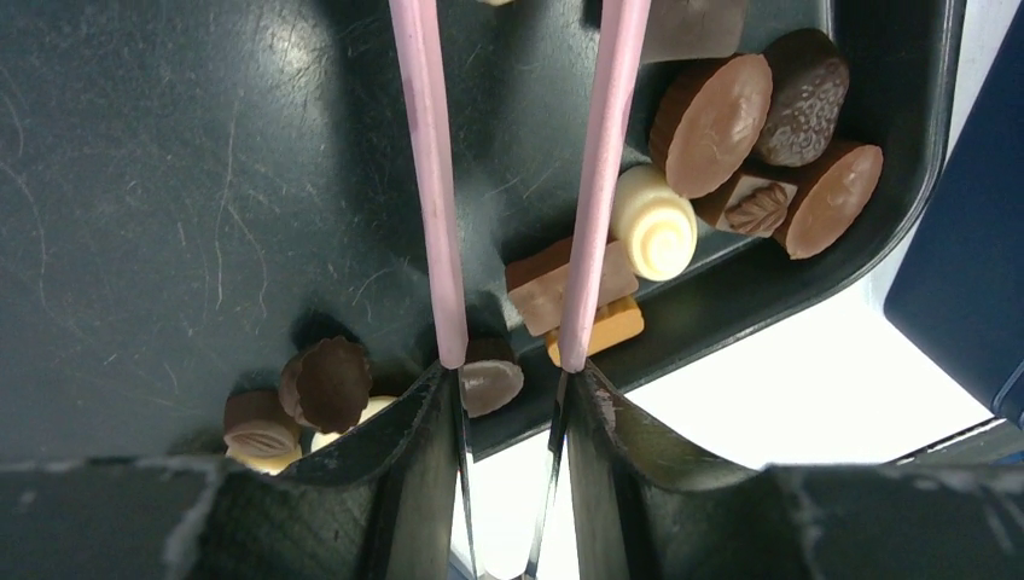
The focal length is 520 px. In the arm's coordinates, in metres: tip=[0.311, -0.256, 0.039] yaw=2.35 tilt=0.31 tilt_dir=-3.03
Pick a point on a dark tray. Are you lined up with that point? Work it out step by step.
Dark tray: pixel (211, 232)
Where the gripper would land: (497, 298)
Gap right in the picture ≈ -0.077 m
Gap up in the picture ≈ 0.035 m
Picture right, in the arm's axes = (cos(yaw), sin(yaw)) = (cos(2.35), sin(2.35)) = (-0.703, 0.711)
Picture up, in the arm's axes = (-sin(yaw), cos(yaw)) = (-0.711, -0.703)
Move = gap right × picture right + gap up × picture up = -0.077 × (-0.703, 0.711) + 0.035 × (-0.711, -0.703) = (0.029, -0.079) m
Goal = tip + move = (0.311, -0.256) + (0.029, -0.079) = (0.340, -0.335) m
Length of the move = √(0.029² + (-0.079)²) = 0.084 m
Lined up (within 0.02 m)? 0.084 ≥ 0.02, so no
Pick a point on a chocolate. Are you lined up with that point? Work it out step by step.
Chocolate: pixel (801, 54)
Where the gripper would land: (497, 298)
Gap right in the picture ≈ 0.079 m
Gap up in the picture ≈ 0.073 m
Picture right, in the arm's axes = (cos(yaw), sin(yaw)) = (cos(2.35), sin(2.35)) = (-0.703, 0.711)
Picture up, in the arm's axes = (-sin(yaw), cos(yaw)) = (-0.711, -0.703)
Move = gap right × picture right + gap up × picture up = 0.079 × (-0.703, 0.711) + 0.073 × (-0.711, -0.703) = (-0.107, 0.005) m
Goal = tip + move = (0.311, -0.256) + (-0.107, 0.005) = (0.204, -0.251) m
Length of the move = √((-0.107)² + 0.005²) = 0.107 m
Lined up (within 0.02 m)? 0.107 ≥ 0.02, so no
